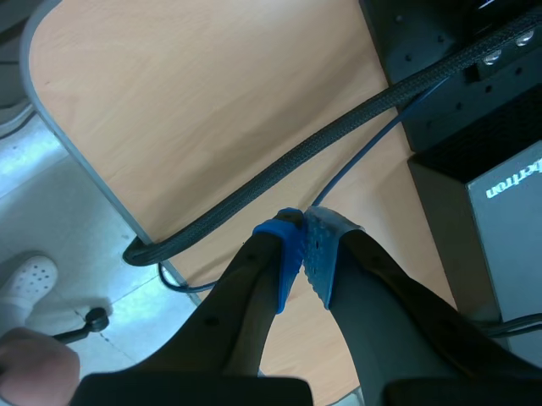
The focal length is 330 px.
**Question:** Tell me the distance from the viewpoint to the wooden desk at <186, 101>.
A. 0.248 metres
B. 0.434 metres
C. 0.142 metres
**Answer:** A. 0.248 metres

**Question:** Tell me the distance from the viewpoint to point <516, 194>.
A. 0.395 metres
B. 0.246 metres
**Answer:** B. 0.246 metres

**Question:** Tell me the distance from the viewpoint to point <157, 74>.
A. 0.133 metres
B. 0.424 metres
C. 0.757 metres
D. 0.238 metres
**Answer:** D. 0.238 metres

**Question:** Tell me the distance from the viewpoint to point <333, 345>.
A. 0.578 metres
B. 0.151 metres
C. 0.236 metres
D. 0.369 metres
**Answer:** D. 0.369 metres

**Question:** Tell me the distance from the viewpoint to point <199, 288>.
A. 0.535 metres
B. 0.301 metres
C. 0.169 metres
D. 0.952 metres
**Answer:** B. 0.301 metres

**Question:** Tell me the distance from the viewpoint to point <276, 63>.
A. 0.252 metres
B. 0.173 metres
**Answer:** A. 0.252 metres

